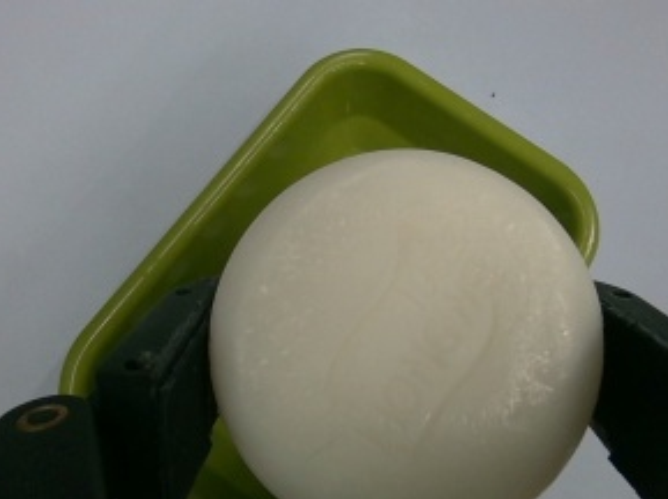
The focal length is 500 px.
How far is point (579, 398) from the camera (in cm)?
7.5
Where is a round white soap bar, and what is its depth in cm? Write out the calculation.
Pixel: (407, 349)
Edges: (211, 348), (599, 348)
Apparent span = 599 - 211 = 388 px
True span ≈ 6.0 cm
Distance = focal length × true span / apparent span = 500 × 6.0 / 388 = 7.7 cm
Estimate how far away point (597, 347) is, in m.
0.078
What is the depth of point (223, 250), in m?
0.138
